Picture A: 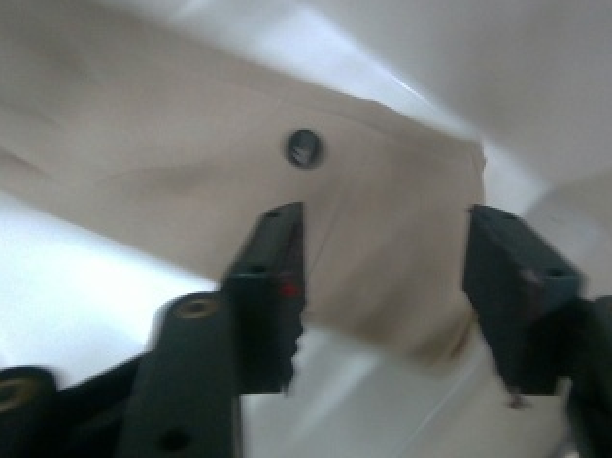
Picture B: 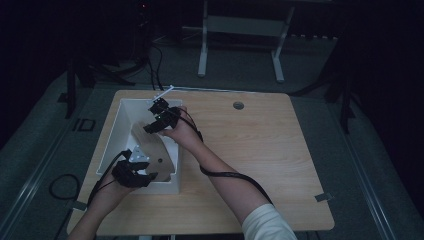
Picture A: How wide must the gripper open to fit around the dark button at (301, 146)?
0.015 meters.
